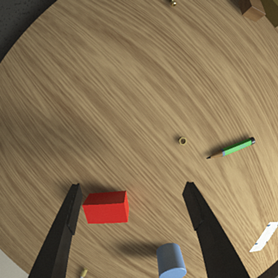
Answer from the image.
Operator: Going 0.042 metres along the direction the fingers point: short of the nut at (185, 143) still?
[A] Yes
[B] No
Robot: A
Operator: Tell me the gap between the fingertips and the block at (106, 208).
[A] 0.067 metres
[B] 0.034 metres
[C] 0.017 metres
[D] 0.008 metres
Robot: A
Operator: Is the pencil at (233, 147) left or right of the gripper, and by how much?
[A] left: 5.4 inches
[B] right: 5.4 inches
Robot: B
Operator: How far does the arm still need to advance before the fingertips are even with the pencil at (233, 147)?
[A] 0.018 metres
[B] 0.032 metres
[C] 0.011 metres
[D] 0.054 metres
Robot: D
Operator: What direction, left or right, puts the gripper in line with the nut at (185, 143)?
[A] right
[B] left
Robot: A
